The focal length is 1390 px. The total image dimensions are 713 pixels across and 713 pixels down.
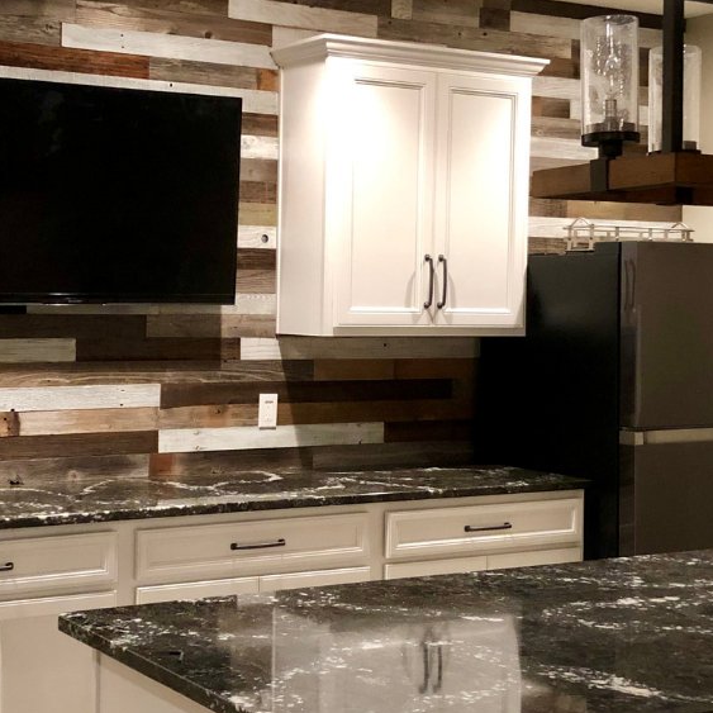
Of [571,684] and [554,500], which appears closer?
[571,684]

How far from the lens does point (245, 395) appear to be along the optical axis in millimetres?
4651

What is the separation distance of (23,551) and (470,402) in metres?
2.09

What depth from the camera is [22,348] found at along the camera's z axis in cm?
419

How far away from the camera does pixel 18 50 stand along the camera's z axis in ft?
13.6

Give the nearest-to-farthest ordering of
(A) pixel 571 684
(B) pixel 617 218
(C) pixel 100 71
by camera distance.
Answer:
(A) pixel 571 684
(C) pixel 100 71
(B) pixel 617 218

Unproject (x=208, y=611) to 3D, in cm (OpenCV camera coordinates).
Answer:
(-26, 45, 246)

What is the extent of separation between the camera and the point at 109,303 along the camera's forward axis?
422cm

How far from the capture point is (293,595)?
2.61 m

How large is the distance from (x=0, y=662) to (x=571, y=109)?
3072mm

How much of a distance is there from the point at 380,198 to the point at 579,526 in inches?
49.6

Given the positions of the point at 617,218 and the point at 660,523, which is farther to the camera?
the point at 617,218

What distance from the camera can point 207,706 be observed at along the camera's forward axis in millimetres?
1931

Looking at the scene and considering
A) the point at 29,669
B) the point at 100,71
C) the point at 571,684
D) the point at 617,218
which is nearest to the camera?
the point at 571,684

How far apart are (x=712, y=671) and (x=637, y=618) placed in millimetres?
360

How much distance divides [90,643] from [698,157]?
4.08 feet

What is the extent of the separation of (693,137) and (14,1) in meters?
2.51

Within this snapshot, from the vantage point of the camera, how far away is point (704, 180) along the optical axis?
2.17 m

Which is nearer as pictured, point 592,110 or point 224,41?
point 592,110

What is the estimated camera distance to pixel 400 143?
4.52 metres

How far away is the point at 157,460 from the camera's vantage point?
176 inches

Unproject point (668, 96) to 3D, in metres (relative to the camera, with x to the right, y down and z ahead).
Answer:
(0.50, -0.42, 2.28)

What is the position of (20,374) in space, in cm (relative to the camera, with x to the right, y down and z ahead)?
(-103, 5, 419)
